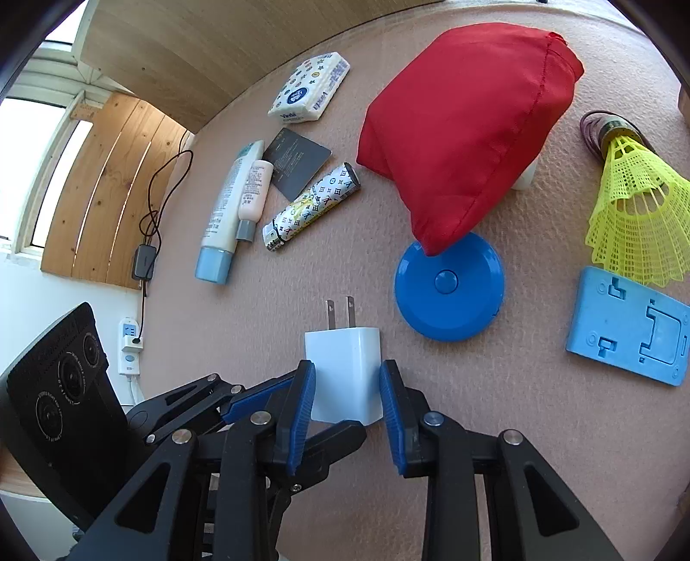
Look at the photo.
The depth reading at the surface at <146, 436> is 10 cm.
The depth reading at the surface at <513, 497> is 4 cm.
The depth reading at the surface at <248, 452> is 6 cm.
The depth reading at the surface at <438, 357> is 12 cm.
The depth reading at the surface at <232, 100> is 36 cm.
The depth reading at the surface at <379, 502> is 12 cm.
